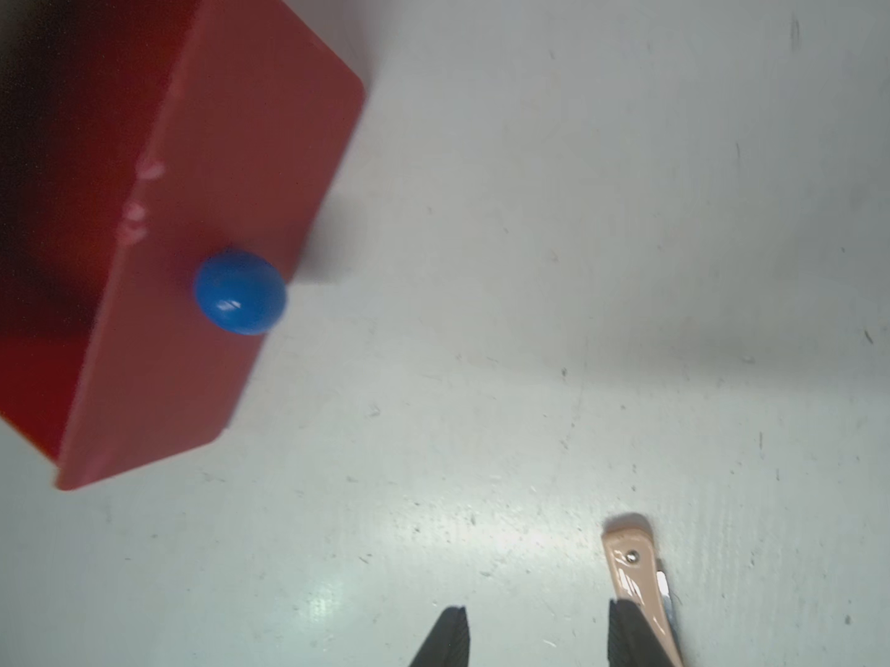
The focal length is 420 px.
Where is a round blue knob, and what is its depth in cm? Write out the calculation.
Pixel: (240, 292)
Endpoints: (226, 329), (254, 255)
Size in the image = sqrt((254 - 226)**2 + (329 - 255)**2) = 79 px
Real size ~ 3.0 cm
Distance from the camera = focal length * real size / size in the image = 420 * 3.0 / 79 = 15.9 cm
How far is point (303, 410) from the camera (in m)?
0.212
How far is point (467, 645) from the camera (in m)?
0.094
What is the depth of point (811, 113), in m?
0.154
